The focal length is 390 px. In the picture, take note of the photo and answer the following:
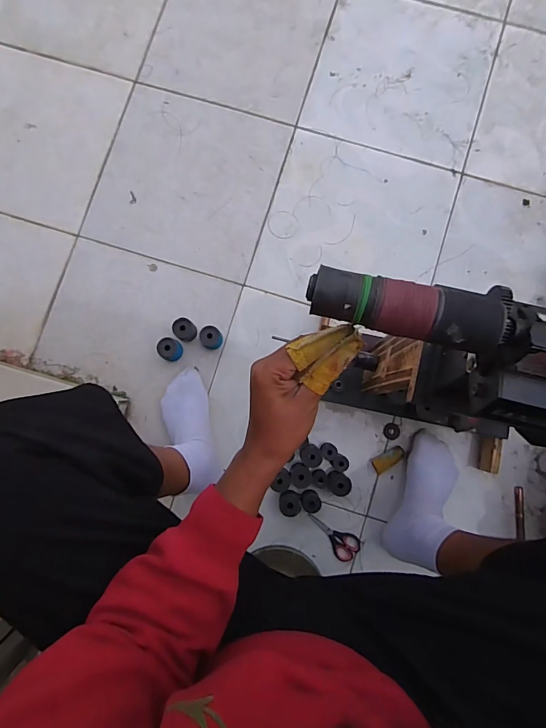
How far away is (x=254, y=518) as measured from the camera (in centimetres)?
42.2

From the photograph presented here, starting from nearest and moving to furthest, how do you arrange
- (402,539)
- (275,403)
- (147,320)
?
(275,403) < (402,539) < (147,320)

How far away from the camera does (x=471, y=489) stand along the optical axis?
32.72 inches

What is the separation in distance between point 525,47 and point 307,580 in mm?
1240

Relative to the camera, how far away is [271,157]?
91.1 cm

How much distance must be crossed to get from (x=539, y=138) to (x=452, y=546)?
924mm

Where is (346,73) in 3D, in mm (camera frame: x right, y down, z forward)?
(175, -687, 931)

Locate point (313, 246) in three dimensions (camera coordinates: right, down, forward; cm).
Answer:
(9.3, -27.0, 89.8)

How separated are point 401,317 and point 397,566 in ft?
2.230

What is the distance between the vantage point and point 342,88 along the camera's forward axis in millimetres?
925

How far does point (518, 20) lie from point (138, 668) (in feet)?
4.643

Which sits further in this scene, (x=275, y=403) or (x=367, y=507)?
(x=367, y=507)

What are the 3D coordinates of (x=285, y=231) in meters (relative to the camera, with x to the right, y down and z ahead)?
(0.030, -0.304, 0.901)

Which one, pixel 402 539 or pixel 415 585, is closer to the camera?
pixel 415 585

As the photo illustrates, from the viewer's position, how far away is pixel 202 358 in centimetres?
86.5

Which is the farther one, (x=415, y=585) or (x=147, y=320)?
(x=147, y=320)

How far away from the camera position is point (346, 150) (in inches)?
35.53

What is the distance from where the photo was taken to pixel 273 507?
0.819m

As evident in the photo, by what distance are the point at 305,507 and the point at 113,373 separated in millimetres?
502

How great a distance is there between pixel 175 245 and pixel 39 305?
0.337 meters

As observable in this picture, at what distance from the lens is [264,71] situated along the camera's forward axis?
36.59 inches

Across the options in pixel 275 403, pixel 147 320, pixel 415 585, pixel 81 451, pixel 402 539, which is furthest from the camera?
pixel 147 320

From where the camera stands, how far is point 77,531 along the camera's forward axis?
409mm
